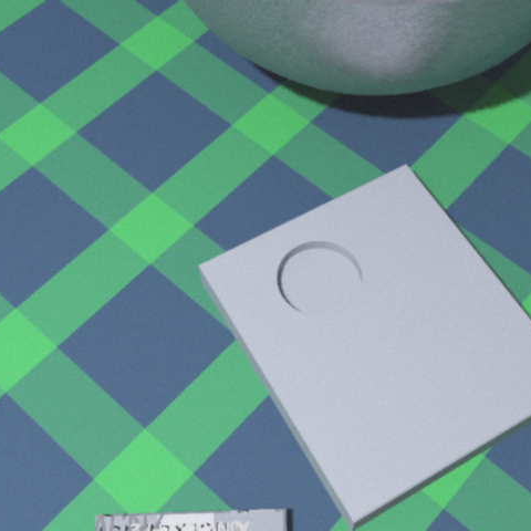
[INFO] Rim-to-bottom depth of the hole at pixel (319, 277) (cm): 0.5
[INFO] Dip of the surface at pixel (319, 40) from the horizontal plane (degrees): 84
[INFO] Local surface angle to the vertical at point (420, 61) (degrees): 11
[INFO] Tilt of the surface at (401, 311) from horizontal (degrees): 0
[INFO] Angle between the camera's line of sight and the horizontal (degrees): 60
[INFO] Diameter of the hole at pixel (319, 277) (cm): 2.6
